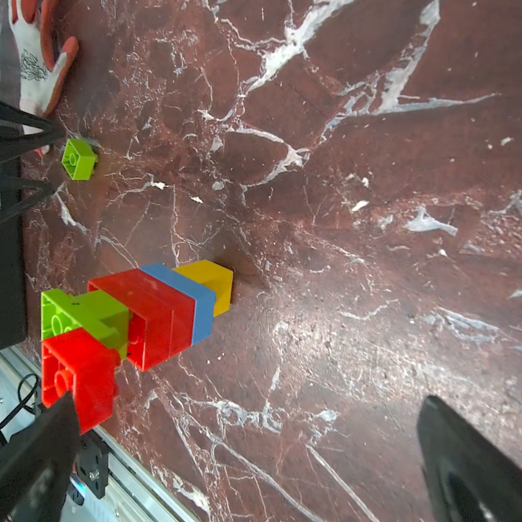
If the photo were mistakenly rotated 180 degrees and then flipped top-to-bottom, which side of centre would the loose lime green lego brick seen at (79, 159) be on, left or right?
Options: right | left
right
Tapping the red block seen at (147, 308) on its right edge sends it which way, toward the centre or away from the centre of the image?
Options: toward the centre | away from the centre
away from the centre
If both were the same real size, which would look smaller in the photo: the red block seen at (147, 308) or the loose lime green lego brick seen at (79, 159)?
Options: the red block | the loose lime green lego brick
the loose lime green lego brick
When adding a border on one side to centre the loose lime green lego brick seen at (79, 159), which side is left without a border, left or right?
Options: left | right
right
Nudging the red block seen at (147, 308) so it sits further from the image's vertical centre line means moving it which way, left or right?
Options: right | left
left
